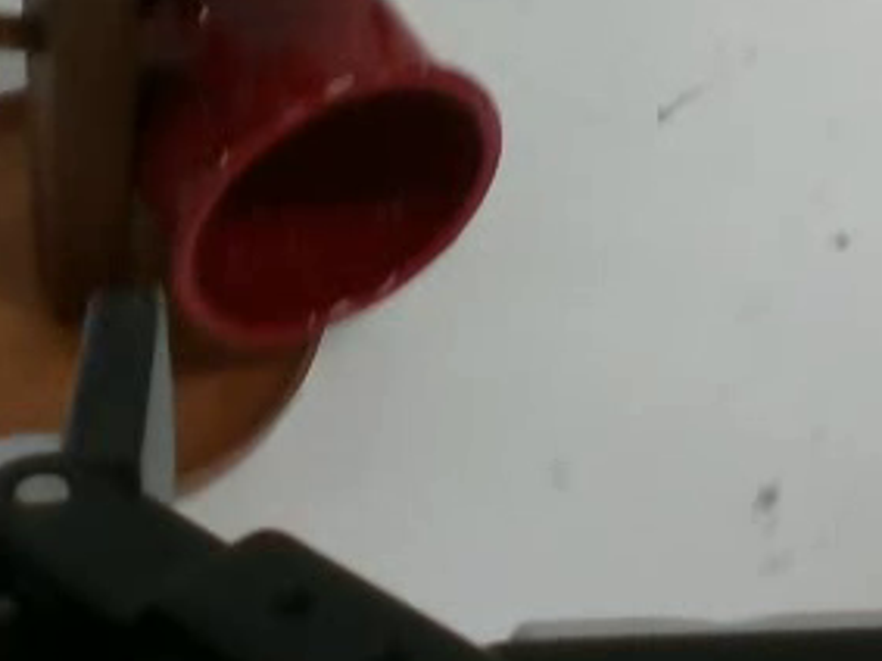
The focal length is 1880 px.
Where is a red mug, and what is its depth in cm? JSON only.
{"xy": [316, 157], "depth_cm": 55.7}
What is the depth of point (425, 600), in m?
0.52
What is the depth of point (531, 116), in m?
0.63
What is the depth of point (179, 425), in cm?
53.4
